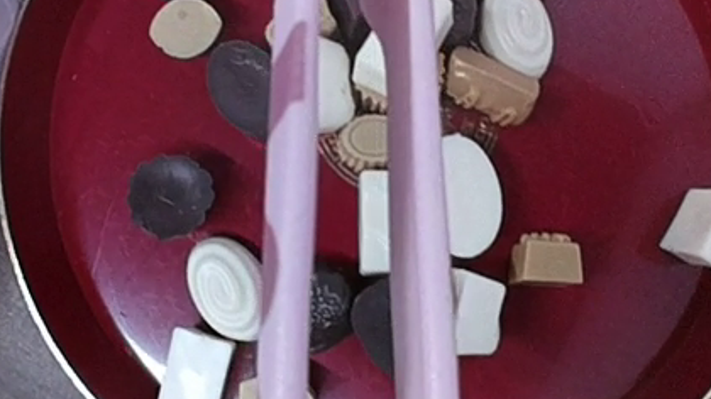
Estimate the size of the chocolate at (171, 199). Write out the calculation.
True size ≈ 2.8 cm
Edges: (171, 156), (171, 237)
Apparent size = 237 - 156 = 81 px
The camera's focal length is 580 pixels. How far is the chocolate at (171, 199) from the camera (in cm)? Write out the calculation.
Depth = focal length * true size / apparent size = 580 * 2.8 / 81 = 20.0 cm
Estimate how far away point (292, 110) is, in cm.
6.8
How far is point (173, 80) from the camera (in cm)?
20.7
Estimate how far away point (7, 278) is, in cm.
20.9
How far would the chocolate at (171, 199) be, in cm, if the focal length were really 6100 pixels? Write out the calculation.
Depth = focal length * true size / apparent size = 6100 * 2.8 / 81 = 210.9 cm
